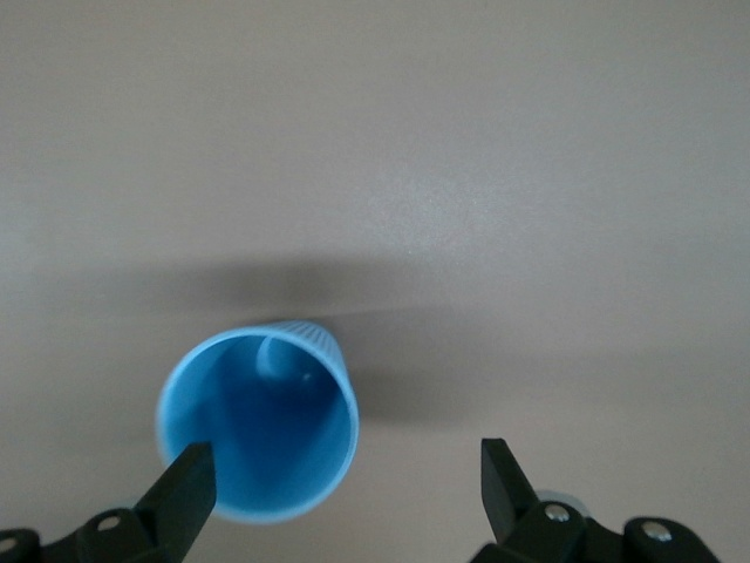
Q1. Give the straight-line distance between the cup at <264, 392> and the tool tip. Answer in m. No need to be exact.
A1. 0.13

